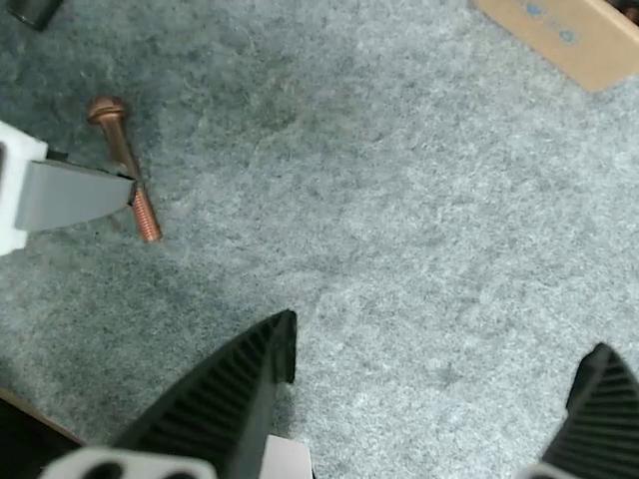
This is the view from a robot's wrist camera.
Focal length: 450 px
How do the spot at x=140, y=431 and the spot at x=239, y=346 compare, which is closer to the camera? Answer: The spot at x=140, y=431.
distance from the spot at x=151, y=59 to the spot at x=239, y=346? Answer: About 7.1 inches.
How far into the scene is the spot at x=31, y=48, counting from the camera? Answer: About 8.8 inches.
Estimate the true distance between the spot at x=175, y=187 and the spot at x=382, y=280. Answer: About 4.6 inches.
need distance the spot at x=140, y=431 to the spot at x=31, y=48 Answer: About 8.8 inches.
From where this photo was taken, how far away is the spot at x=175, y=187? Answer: About 9.0 inches.
